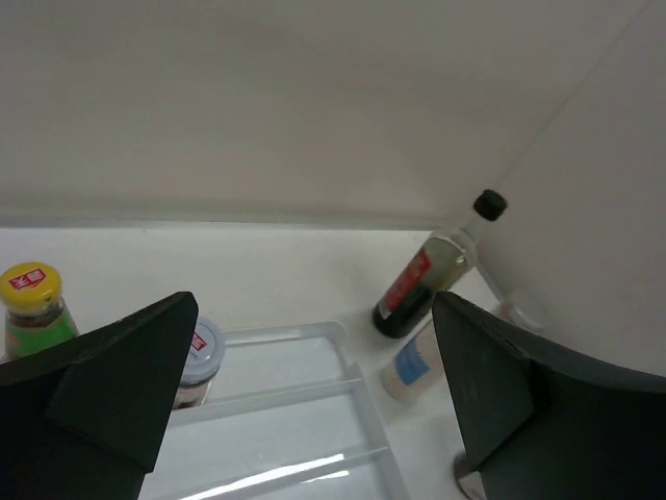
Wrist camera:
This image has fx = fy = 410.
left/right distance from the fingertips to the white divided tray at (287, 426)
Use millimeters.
37 millimeters left.
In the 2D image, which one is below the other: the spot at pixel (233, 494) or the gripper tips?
The spot at pixel (233, 494).
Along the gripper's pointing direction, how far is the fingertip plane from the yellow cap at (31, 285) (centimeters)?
6.3 centimeters.
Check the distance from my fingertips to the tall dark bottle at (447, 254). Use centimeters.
35.8 centimeters.
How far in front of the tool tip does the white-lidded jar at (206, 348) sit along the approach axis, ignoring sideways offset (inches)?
3.4 inches.
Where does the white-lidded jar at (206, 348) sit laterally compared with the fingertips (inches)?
4.0 inches left.
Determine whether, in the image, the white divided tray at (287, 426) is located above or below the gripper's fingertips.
Below.
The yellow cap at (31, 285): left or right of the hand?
Left.
